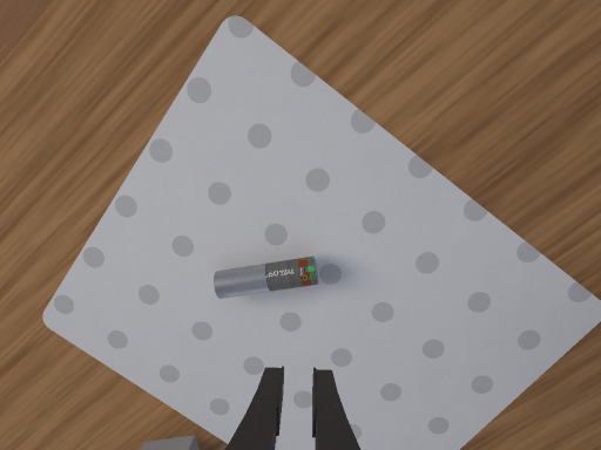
the battery fingertip range ... 10.1 cm.
fingertip-to-point (402,427) lateral offset ... 7.2 cm to the right.
required lateral move for point (89,420) ... Left.
left-right and up-down from the gripper's centerline to point (497,70) ... 11.0 cm to the right / 12.1 cm up.
